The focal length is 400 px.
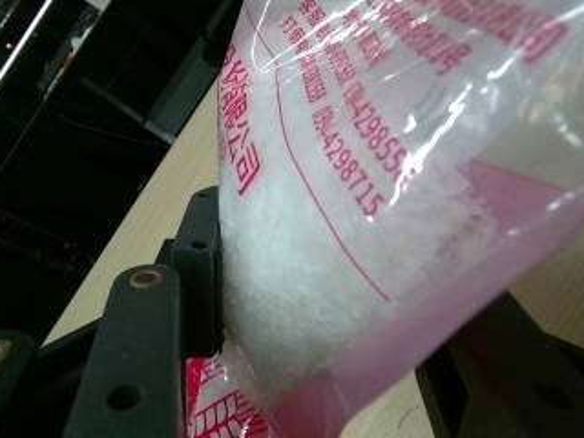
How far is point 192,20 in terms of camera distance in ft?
4.920

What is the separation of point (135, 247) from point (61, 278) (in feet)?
4.406

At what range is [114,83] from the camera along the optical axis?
1422mm

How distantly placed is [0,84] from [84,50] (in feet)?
2.304

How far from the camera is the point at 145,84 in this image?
59.44 inches

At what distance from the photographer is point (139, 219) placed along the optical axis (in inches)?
17.67

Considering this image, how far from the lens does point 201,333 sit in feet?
0.264

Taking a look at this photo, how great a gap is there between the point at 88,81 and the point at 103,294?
1220 mm

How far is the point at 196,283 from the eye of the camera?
0.253 feet

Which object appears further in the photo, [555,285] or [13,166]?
[13,166]

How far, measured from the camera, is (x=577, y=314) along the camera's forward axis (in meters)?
0.139

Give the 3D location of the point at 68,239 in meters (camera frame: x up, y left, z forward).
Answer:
(-0.088, 0.928, 1.570)

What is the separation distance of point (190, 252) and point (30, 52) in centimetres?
192.9

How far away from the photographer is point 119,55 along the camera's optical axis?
1.418 meters

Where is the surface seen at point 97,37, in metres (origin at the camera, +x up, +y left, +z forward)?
(0.535, 0.572, 1.117)

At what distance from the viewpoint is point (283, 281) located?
0.066 meters

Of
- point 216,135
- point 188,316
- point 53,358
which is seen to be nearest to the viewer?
point 53,358

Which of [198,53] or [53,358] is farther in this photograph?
[198,53]

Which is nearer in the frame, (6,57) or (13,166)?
(13,166)

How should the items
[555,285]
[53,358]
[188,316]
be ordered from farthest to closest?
[555,285]
[188,316]
[53,358]

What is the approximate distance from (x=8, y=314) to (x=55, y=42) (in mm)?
1121

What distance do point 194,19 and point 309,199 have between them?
1673 mm

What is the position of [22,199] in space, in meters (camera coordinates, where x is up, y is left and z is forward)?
(0.074, 1.036, 1.440)
